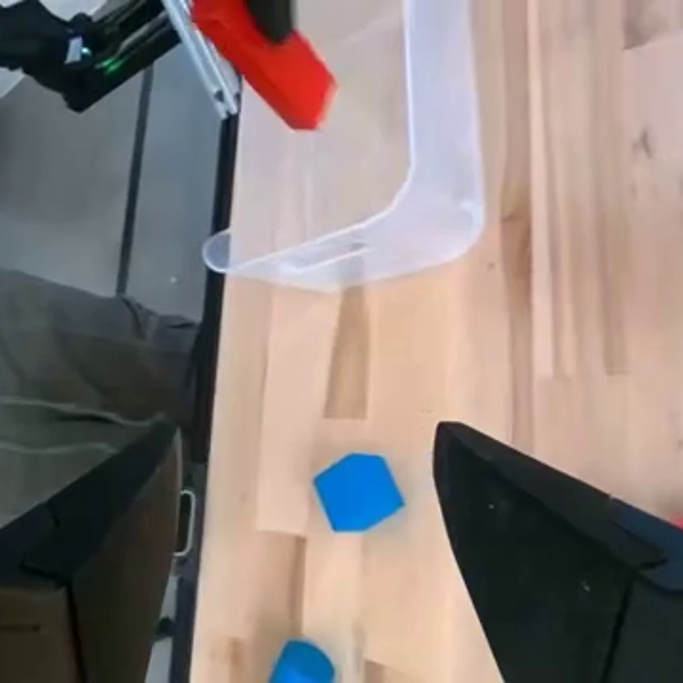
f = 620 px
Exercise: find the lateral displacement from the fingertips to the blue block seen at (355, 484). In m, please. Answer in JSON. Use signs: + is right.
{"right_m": 0.041}
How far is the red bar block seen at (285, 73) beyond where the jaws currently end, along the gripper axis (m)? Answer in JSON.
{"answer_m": 0.158}
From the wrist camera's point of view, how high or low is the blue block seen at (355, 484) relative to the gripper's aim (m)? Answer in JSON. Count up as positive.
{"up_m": -0.127}
